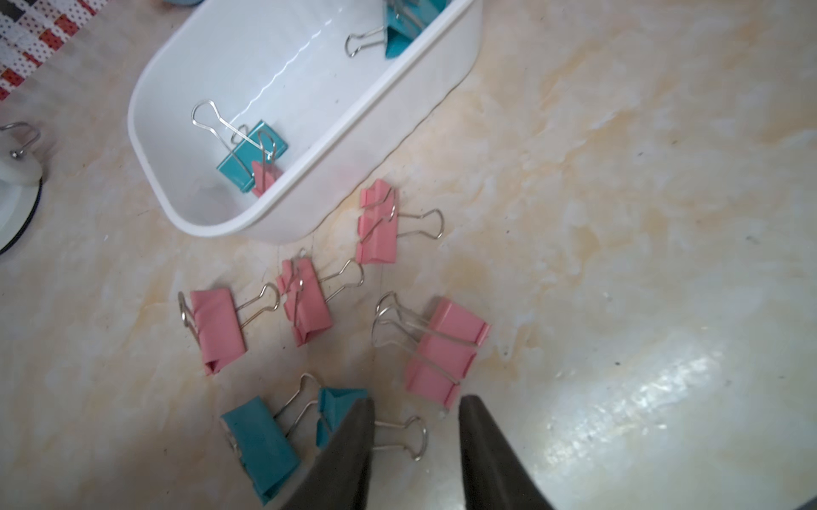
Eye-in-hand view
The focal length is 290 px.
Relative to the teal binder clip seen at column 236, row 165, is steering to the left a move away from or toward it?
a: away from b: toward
b

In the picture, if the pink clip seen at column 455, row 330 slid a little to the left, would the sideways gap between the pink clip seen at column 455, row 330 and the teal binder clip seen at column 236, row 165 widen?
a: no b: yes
a

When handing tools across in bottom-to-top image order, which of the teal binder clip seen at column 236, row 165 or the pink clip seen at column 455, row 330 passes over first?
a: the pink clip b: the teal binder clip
a

